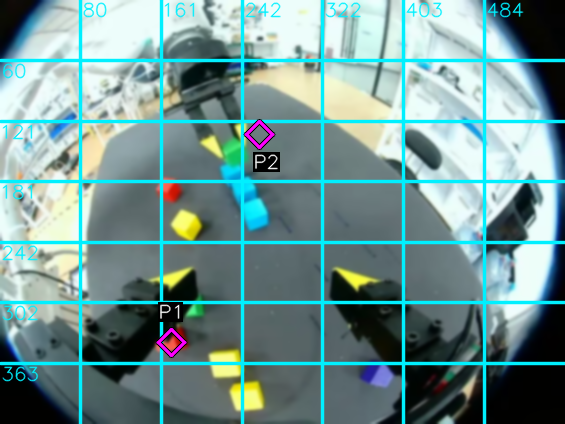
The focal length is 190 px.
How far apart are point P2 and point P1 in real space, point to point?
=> 43.3 centimeters
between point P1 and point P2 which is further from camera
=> Point P2
